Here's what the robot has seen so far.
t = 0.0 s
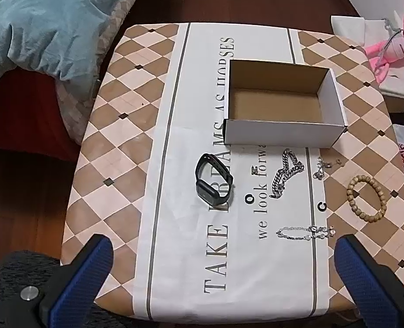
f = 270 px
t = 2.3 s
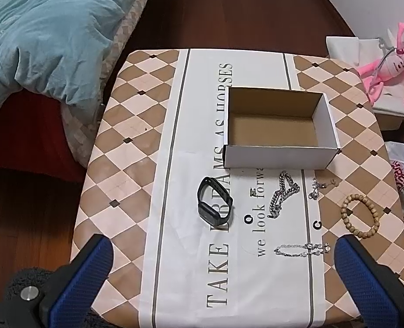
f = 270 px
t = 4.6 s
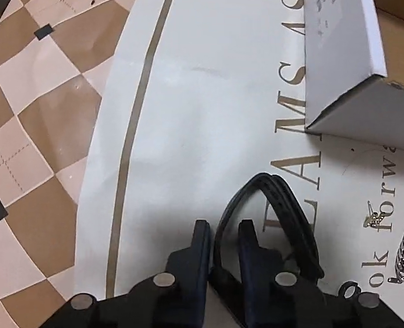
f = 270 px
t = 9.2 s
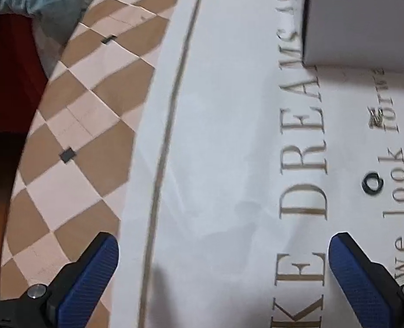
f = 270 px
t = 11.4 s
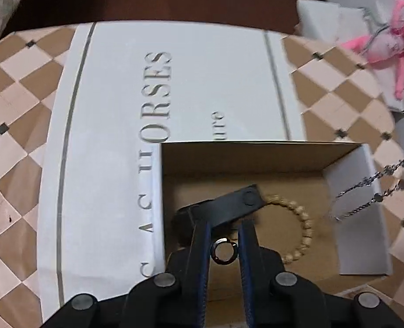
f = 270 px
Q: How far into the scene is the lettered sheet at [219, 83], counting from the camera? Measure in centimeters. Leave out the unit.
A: 28.9
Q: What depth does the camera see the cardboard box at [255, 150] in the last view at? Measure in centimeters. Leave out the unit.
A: 20.2
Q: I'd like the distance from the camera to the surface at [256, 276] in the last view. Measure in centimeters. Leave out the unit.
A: 8.3
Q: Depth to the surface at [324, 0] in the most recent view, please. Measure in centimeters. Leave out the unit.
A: 103.8
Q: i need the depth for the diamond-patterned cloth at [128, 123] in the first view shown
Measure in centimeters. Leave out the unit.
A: 44.9
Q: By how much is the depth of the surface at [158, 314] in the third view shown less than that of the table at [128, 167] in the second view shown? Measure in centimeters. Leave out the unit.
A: 38.8
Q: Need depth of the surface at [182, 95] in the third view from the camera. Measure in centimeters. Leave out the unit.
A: 14.2
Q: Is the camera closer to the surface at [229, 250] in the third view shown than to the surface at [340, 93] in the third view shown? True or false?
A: False
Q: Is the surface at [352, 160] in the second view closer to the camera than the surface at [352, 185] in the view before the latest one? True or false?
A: False
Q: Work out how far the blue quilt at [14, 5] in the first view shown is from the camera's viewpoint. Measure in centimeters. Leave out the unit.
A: 38.4
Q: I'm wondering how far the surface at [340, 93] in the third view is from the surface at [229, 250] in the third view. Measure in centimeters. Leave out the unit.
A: 9.0
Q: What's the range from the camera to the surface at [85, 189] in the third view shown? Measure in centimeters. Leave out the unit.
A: 13.4
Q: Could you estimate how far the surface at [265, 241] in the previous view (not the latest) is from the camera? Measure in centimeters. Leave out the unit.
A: 14.2
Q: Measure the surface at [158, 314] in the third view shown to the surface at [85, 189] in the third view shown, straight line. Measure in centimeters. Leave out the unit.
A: 8.6
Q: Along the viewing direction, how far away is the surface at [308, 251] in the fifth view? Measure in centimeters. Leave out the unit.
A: 23.8
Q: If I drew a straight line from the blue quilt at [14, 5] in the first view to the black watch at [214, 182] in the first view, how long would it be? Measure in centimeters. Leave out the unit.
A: 54.5
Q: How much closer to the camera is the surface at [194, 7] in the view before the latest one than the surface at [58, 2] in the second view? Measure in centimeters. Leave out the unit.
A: 26.0
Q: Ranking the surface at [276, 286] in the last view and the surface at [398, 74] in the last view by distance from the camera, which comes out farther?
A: surface at [398, 74] in the last view
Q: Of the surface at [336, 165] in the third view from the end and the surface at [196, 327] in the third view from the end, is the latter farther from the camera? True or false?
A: False
